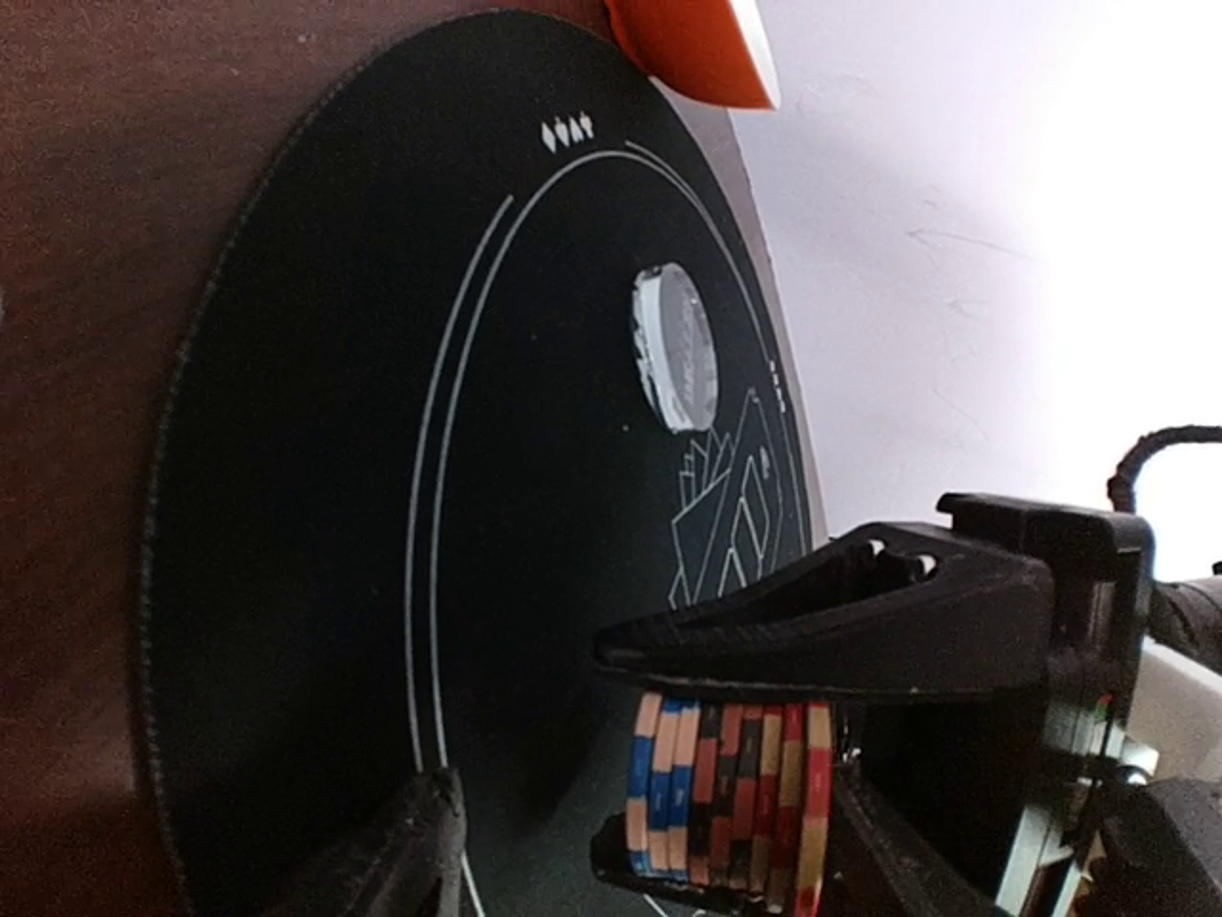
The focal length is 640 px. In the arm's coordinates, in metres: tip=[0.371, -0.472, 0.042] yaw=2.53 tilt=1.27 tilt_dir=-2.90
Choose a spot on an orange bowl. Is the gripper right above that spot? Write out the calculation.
Orange bowl: at (707, 48)
Going straight down, the gripper lands at: (635, 805)
Error right in the picture ≈ 0.041 m
Error up in the picture ≈ 0.246 m
Picture right, in the arm's axes = (cos(yaw), sin(yaw)) = (cos(2.53), sin(2.53)) = (-0.819, 0.574)
Picture up, in the arm's axes = (-sin(yaw), cos(yaw)) = (-0.574, -0.819)
Move = error right * picture right + error up * picture up = 0.041 * (-0.819, 0.574) + 0.246 * (-0.574, -0.819) = (-0.175, -0.178) m
New position = tip + move = (0.371, -0.472) + (-0.175, -0.178) = (0.196, -0.650) m
Distance to move = sqrt((-0.175)^2 + (-0.178)^2) = 0.250 m
Lined up (within 0.02 m)? 0.250 >= 0.02, so no
